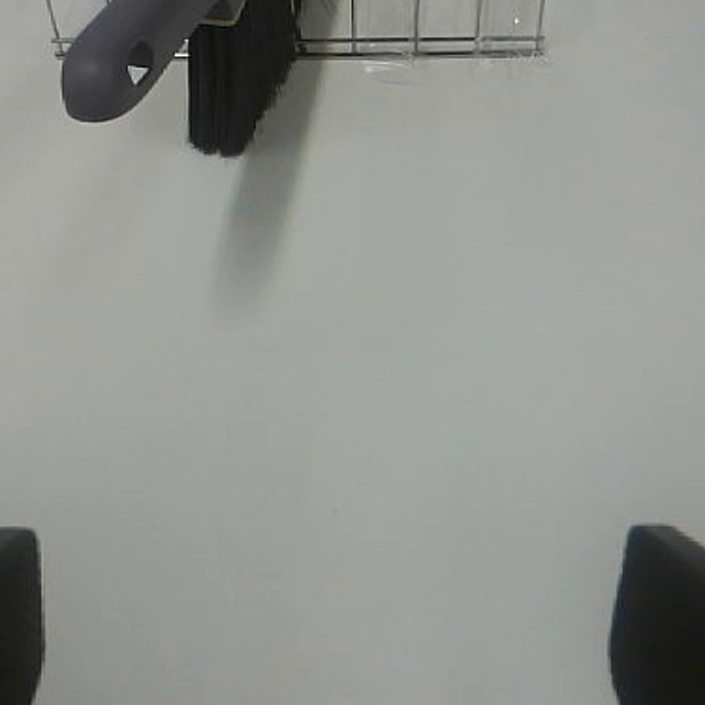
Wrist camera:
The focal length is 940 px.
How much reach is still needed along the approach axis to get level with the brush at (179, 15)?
314 mm along the approach axis.
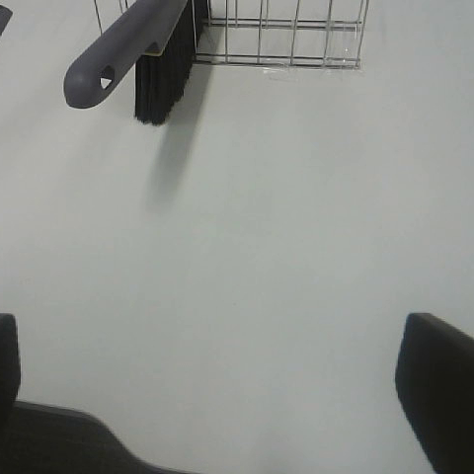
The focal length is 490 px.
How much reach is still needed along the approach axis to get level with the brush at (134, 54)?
293 mm along the approach axis.
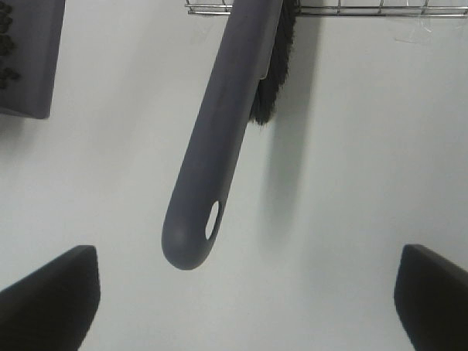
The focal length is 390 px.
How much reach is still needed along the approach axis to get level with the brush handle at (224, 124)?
111 mm along the approach axis.
